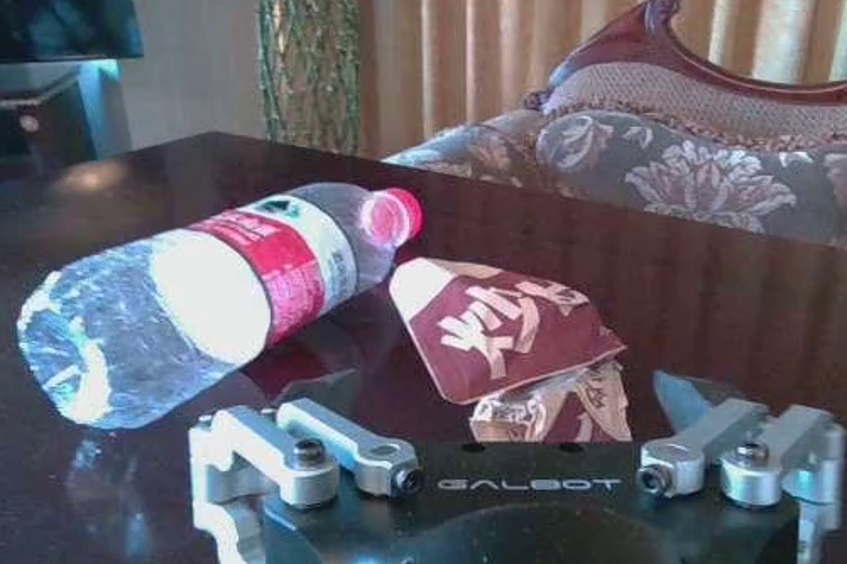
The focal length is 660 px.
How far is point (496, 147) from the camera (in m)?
1.456
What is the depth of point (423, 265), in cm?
24.7
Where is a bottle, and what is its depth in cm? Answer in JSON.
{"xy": [137, 325], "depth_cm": 22.6}
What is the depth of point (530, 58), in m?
2.322
